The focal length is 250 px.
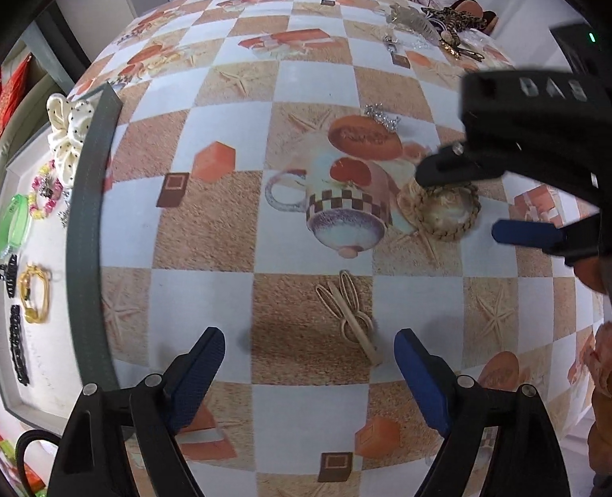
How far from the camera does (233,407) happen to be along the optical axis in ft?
0.37

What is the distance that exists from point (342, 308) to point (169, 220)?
0.386 ft

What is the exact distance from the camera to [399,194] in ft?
0.49

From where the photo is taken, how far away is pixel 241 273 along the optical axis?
0.13 m

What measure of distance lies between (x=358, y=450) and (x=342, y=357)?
0.07 metres

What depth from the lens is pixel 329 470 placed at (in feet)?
0.34

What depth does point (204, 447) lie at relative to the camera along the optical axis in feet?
0.34

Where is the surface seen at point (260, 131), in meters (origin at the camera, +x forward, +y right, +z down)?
(0.154, -0.032, -0.082)

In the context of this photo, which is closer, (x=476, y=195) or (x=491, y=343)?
(x=491, y=343)

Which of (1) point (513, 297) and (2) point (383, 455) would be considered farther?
(1) point (513, 297)

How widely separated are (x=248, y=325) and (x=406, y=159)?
14.9cm

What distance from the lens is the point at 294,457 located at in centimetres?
10.7

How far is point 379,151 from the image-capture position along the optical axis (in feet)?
0.51

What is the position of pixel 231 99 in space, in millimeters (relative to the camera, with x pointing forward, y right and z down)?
(162, -58, -118)

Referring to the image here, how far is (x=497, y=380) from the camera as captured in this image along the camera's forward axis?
12.2 centimetres

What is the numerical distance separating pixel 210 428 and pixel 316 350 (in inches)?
3.27

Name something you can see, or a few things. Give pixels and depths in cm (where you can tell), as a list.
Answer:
- grey-rimmed jewelry tray (88, 214)
- beige hair clip (347, 310): 13.0 cm
- green bangle (15, 223)
- yellow bracelet (34, 292)
- tan braided bracelet (444, 209)
- small silver chain (380, 113)
